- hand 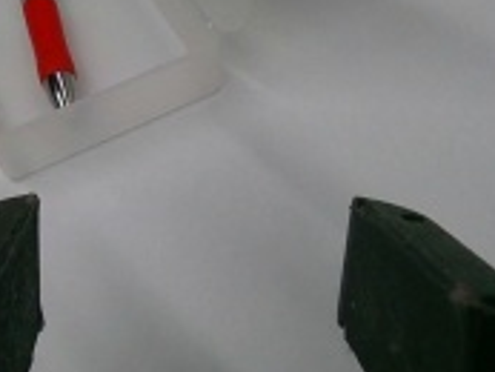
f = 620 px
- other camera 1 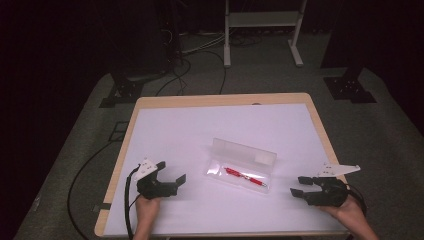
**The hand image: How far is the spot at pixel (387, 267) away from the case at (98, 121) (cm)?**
Around 10.4 cm.

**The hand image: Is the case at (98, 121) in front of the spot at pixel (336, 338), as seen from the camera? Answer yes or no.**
No.

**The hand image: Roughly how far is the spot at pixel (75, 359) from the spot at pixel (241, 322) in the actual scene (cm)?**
Around 4.0 cm.

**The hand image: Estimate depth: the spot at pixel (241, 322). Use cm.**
Around 14.7 cm.

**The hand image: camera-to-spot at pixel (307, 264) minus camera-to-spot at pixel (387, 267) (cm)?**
Around 6.5 cm.

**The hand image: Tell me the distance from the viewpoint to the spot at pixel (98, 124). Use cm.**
Around 17.2 cm.

